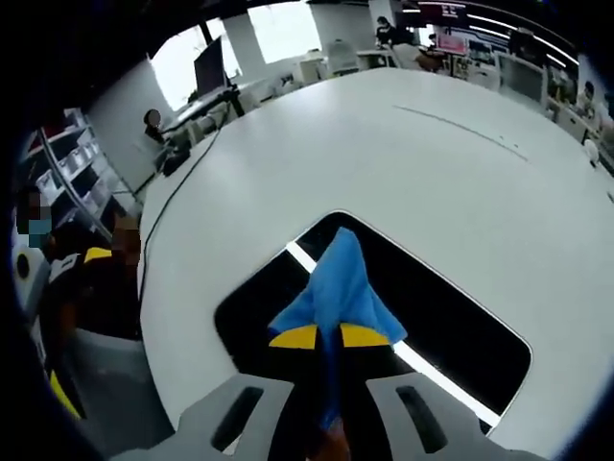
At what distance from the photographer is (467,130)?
255 millimetres

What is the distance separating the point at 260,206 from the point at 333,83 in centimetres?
65.2

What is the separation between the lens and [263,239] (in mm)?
199

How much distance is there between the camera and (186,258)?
212 mm

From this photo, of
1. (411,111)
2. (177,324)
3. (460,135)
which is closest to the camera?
(177,324)

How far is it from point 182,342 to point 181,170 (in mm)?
441

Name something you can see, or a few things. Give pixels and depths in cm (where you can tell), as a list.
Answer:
- blue cloth (338, 283): 11.4 cm
- mirror (451, 322)

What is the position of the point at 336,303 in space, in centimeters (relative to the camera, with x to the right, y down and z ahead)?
(0.9, 3.8, 10.7)

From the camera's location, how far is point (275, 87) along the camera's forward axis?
369.0 cm

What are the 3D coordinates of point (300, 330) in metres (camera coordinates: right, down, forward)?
(-0.010, 0.049, 0.096)

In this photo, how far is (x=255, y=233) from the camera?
0.679ft

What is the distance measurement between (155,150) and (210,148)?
2.182m

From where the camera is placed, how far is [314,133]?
32.2 centimetres

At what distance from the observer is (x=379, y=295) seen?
0.135 meters

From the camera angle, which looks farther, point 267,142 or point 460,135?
point 267,142

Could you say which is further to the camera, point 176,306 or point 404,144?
point 404,144

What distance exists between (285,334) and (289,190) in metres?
0.178

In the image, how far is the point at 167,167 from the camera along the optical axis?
42.5 cm
